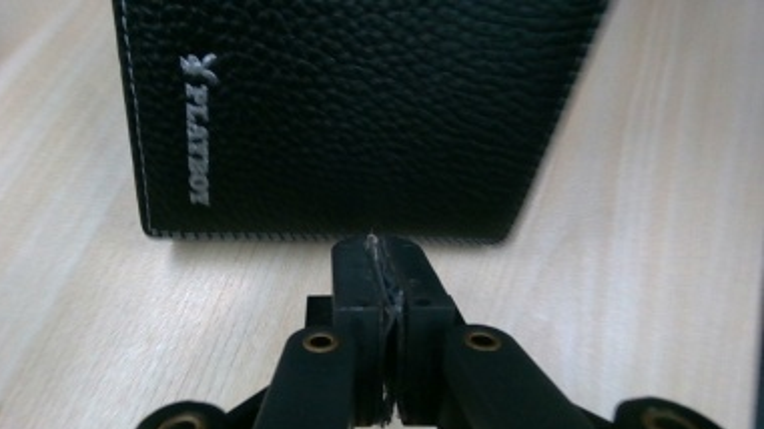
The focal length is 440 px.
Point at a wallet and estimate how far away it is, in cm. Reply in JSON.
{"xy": [337, 117], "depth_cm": 10.2}
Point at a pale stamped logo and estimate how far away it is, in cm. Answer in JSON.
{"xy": [201, 79], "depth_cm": 9.4}
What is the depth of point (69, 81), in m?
0.133
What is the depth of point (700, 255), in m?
0.139
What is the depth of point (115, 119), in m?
0.131
